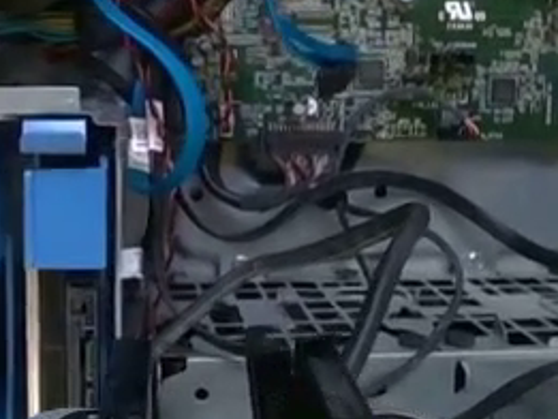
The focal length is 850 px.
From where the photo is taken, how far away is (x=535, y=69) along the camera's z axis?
14.92 inches

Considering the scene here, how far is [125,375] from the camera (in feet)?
0.769

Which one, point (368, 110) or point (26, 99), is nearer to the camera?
point (26, 99)

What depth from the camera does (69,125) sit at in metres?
0.208

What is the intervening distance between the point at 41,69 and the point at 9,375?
10.5cm

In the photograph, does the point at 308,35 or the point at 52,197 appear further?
the point at 308,35

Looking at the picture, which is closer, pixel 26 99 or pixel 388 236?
pixel 26 99

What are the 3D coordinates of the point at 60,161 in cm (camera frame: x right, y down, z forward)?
(-5.6, -1.2, 21.4)

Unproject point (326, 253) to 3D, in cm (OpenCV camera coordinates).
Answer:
(1.9, 1.8, 37.1)

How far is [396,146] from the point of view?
0.382 m

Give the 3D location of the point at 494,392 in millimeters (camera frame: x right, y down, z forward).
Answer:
(69, 59, 299)

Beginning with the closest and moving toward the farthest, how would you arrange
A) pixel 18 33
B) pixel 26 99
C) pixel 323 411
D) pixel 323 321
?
pixel 323 411, pixel 26 99, pixel 18 33, pixel 323 321

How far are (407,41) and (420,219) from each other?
78 mm

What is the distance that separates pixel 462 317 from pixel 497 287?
4.5 cm

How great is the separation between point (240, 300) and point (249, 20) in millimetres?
114

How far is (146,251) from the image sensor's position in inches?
11.46

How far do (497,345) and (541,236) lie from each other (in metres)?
0.107

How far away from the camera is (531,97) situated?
381 millimetres

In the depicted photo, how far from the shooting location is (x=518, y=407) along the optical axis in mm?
293

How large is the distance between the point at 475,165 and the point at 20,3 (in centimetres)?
21.2

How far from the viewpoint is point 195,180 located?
359 millimetres

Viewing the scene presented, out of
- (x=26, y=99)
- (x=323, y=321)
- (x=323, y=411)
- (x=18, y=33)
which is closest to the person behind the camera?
(x=323, y=411)

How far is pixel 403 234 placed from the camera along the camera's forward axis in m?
0.376
